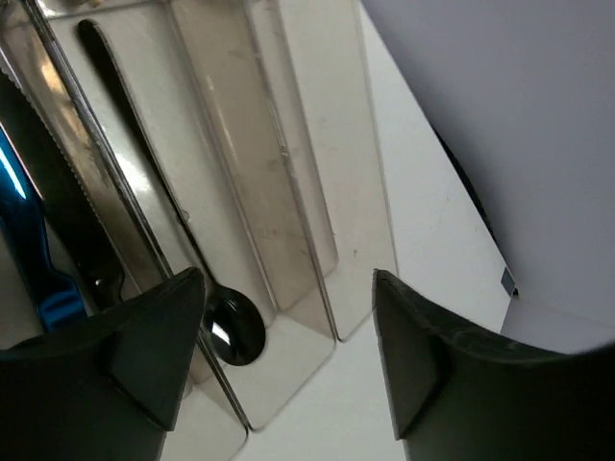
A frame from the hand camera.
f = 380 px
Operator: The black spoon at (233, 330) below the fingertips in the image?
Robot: yes
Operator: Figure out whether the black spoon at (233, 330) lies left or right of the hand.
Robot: left
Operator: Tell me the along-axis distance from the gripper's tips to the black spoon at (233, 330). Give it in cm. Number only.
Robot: 2.7
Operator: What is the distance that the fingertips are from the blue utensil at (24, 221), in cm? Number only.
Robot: 12.1
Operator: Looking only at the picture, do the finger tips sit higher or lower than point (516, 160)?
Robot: lower
